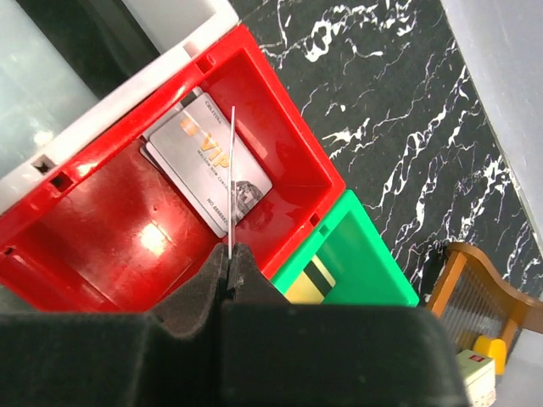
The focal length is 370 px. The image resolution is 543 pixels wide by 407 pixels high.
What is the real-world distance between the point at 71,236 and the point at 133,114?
104 millimetres

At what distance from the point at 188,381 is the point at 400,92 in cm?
39.2

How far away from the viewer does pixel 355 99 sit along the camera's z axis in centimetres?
35.5

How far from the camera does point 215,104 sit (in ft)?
0.84

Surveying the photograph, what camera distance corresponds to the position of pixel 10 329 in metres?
0.03

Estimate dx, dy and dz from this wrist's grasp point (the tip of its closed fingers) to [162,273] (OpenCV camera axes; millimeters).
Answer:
(-61, 31, 109)

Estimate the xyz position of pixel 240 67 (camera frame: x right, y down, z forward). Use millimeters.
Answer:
(-18, -78, 210)

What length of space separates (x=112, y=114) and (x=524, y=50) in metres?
0.47

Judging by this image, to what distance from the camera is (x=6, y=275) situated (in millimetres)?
175

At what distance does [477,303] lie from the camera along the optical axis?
1.507ft

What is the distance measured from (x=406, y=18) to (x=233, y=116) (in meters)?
0.25

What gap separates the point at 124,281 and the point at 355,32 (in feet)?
0.98

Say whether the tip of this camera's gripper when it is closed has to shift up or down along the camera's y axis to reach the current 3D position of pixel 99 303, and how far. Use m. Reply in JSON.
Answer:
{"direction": "down", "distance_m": 0.040}

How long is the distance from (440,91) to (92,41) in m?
0.37

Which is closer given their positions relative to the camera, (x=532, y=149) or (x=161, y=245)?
(x=161, y=245)

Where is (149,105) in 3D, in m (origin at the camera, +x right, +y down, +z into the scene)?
(-0.057, -0.046, 0.170)

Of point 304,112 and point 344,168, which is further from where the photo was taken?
point 344,168

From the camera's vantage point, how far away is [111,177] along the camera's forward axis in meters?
0.23

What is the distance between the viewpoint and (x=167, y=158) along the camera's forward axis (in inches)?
9.48

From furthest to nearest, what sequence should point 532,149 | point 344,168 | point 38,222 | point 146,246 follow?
point 532,149, point 344,168, point 146,246, point 38,222

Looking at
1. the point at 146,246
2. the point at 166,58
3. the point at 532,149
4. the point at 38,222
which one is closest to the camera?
the point at 166,58

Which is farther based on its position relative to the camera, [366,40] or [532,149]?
[532,149]

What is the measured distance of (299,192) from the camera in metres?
0.26

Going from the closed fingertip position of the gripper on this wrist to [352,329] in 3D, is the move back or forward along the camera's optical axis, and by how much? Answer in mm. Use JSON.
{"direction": "back", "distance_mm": 116}

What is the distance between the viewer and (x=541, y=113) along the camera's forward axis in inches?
18.46

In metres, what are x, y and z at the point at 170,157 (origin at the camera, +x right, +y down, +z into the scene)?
(-0.068, -0.031, 0.242)

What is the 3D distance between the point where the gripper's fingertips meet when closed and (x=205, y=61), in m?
0.10
